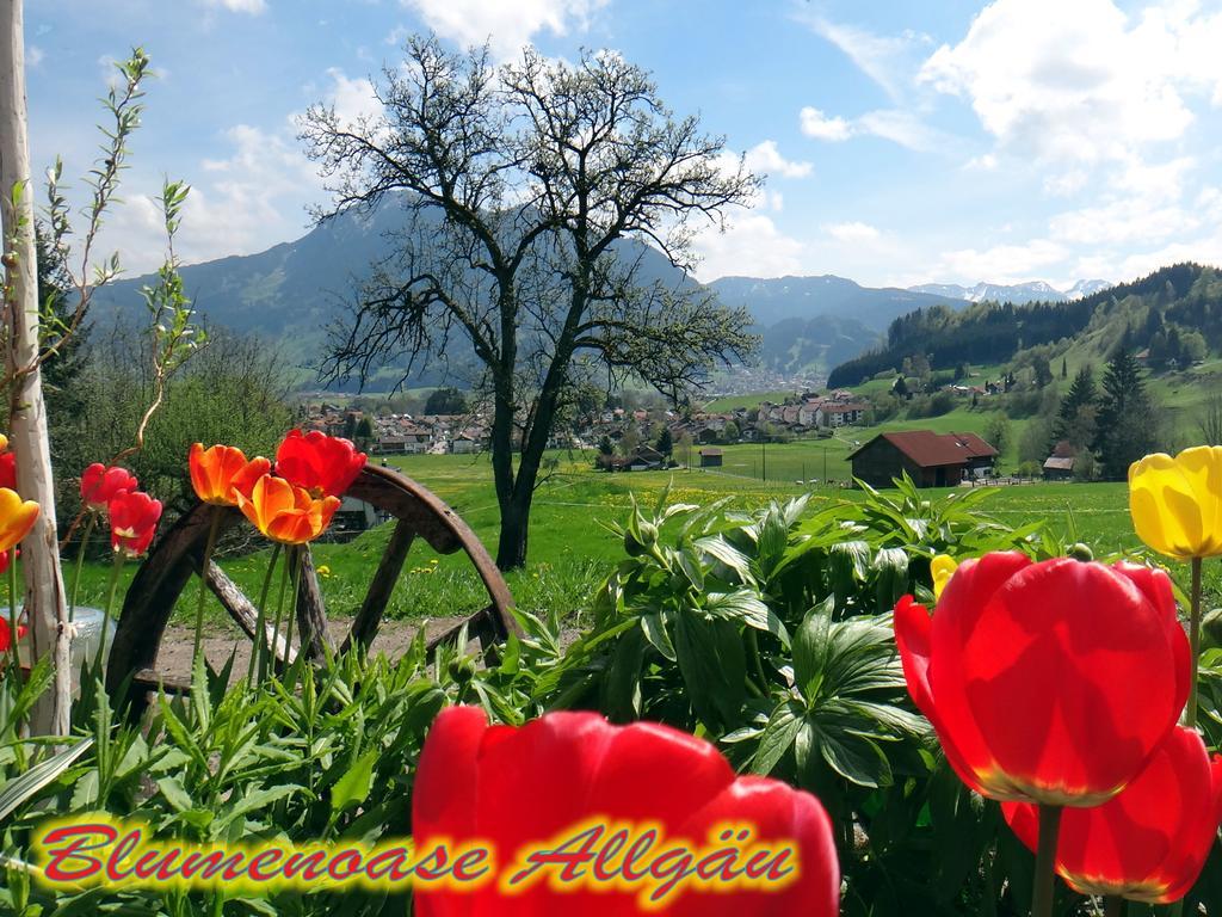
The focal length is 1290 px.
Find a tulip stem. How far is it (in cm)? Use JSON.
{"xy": [1193, 644], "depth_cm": 68.8}
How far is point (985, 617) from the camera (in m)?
0.64
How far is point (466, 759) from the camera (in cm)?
61.2
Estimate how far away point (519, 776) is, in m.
0.61
